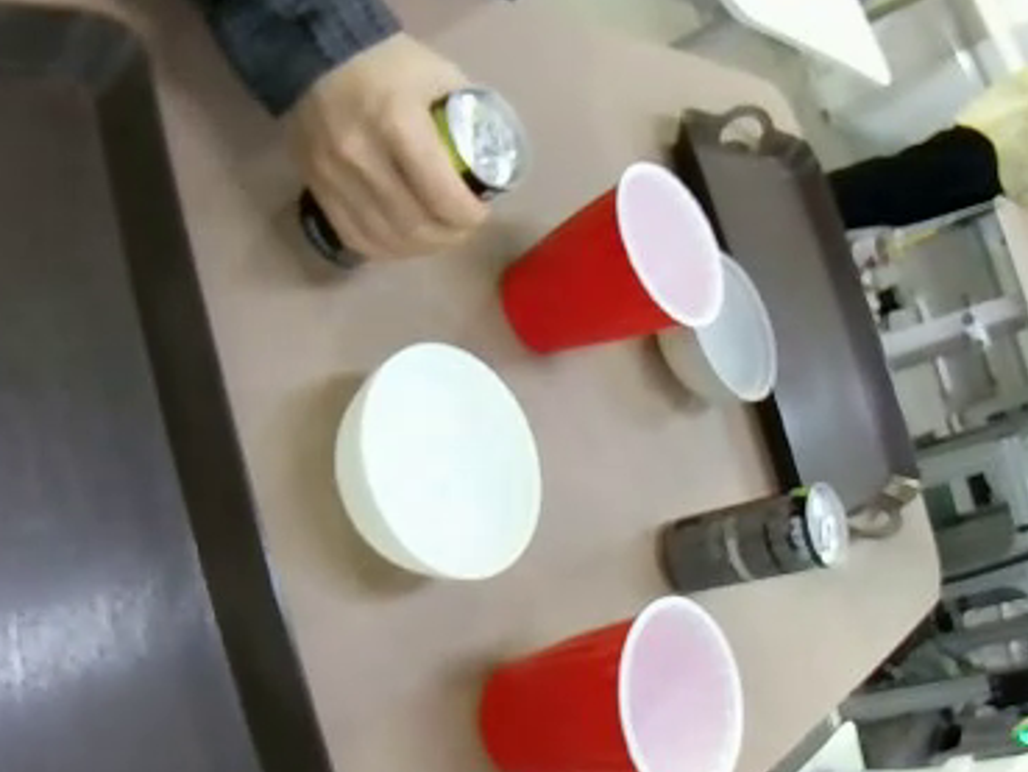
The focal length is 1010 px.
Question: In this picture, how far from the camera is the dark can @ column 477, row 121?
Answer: roughly 0.430 m

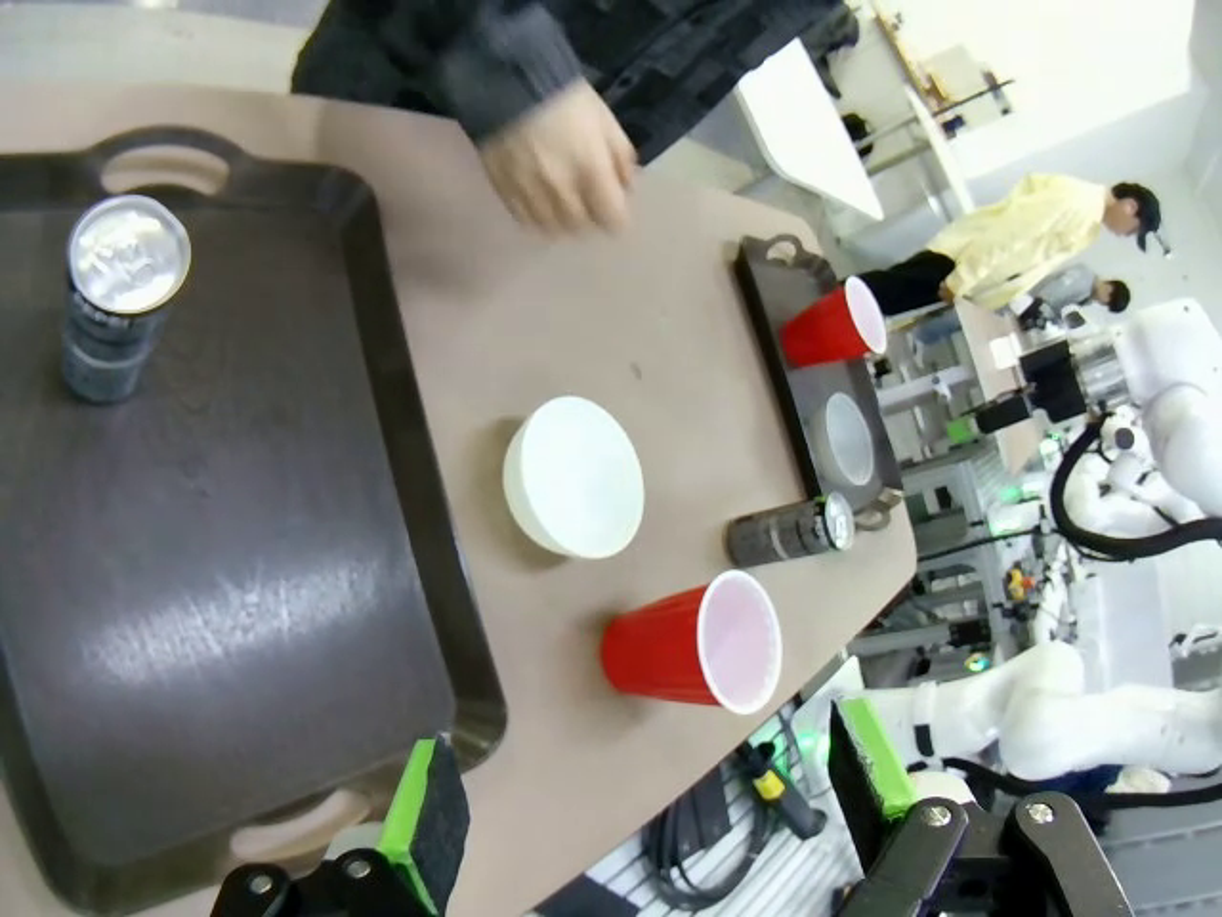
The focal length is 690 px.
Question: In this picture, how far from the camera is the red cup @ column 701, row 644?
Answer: roughly 0.423 m

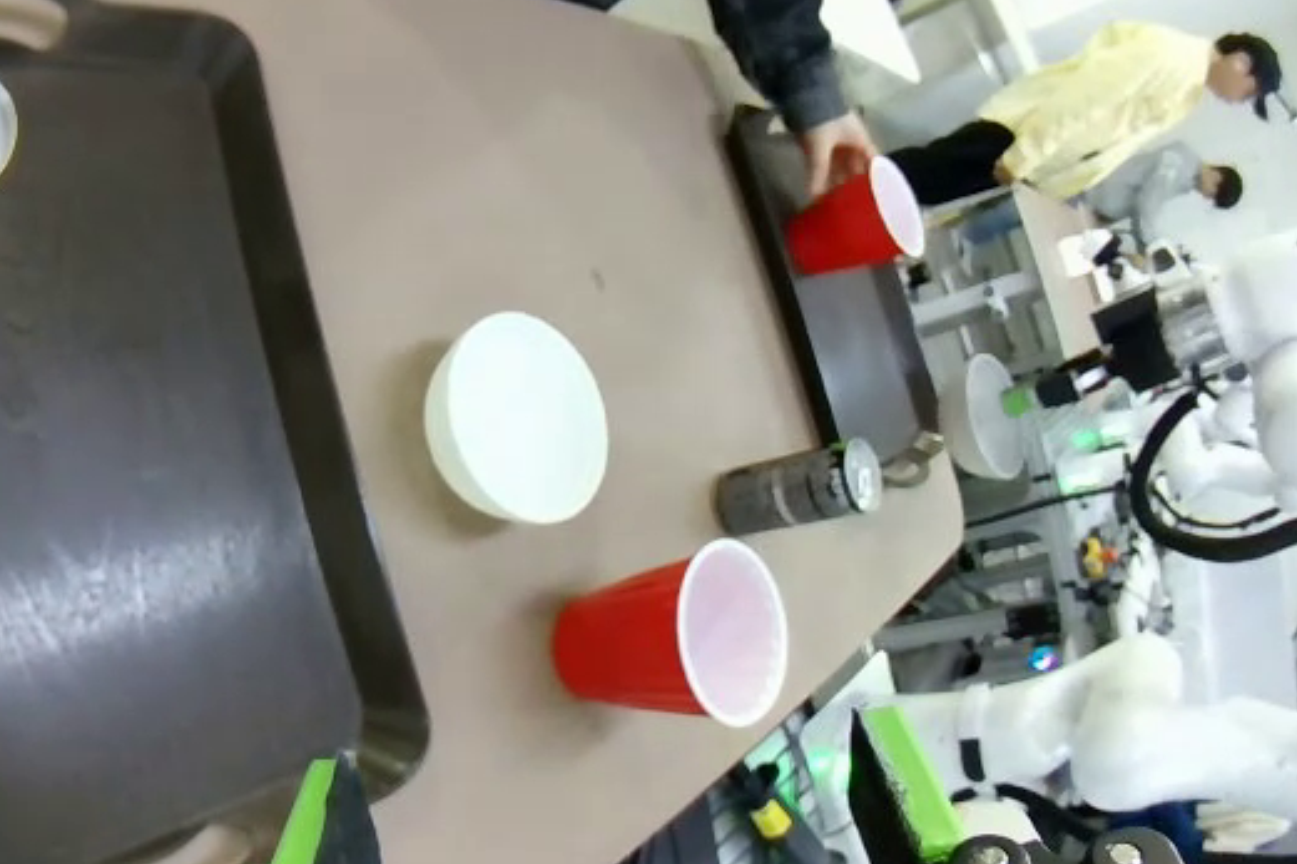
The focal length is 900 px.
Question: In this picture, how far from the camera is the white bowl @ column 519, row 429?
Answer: roughly 0.459 m

